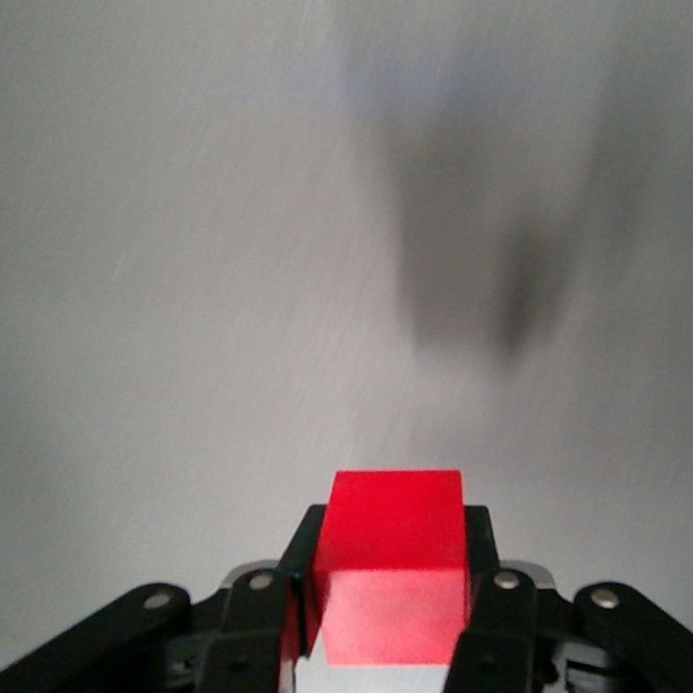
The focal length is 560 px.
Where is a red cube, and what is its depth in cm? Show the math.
Location: (391, 555)
Opposite edges: (391, 471), (391, 664)
Size in the image = 664 − 471 = 193 px
True size ≈ 4.6 cm
Depth = focal length × true size ÷ size in the image = 560 × 4.6 ÷ 193 = 13.3 cm
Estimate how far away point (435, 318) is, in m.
0.195
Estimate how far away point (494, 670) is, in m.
0.084
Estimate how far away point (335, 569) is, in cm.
12.4
